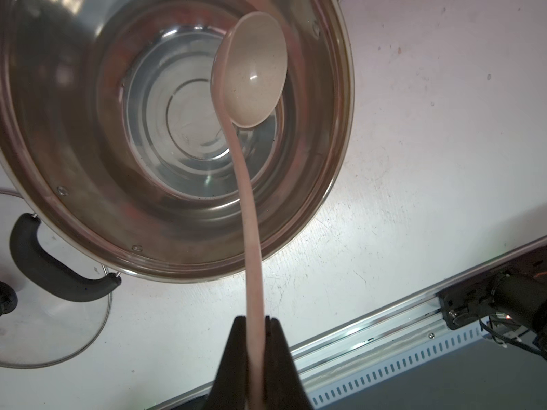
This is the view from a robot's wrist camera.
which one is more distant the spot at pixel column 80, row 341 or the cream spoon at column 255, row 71 the spot at pixel column 80, row 341
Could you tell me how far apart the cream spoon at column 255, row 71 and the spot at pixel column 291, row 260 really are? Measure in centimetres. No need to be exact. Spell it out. twenty-four centimetres
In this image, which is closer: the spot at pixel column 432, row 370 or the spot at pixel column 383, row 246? the spot at pixel column 383, row 246
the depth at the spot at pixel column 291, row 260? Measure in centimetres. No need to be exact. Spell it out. thirty-four centimetres
